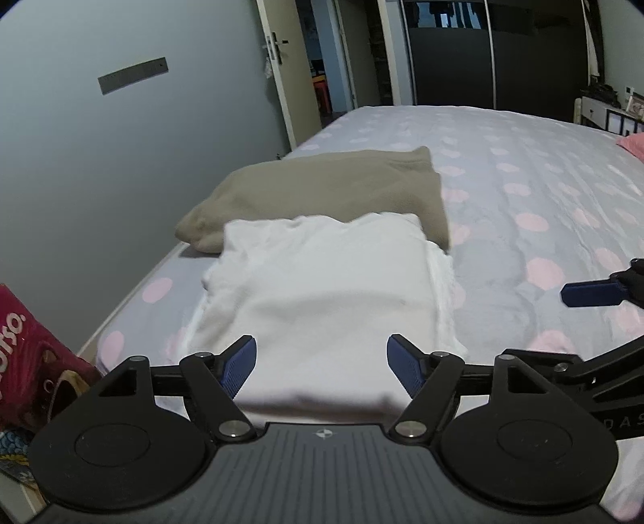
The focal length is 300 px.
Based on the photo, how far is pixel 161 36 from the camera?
102.6 centimetres

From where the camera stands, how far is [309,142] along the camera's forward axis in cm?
110.4

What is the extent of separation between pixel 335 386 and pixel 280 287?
0.112 metres

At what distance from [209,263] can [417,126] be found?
96.6 cm

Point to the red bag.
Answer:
[24,363]

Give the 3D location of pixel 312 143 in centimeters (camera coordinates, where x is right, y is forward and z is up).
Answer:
(-4.5, 108.0, 48.0)

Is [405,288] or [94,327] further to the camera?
[94,327]

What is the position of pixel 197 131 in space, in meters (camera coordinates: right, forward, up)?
(-0.708, 1.441, 0.768)

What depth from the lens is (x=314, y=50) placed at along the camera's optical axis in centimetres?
313.4

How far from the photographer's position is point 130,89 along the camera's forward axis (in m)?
1.007

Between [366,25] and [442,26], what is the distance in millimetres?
1993

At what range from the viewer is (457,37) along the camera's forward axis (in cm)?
166.5

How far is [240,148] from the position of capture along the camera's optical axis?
1.773m

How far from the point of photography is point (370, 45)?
10.830 ft

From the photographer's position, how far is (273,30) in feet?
5.059

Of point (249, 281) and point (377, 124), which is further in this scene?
point (377, 124)

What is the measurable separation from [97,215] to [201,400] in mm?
1399

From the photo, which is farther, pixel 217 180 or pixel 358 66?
pixel 358 66
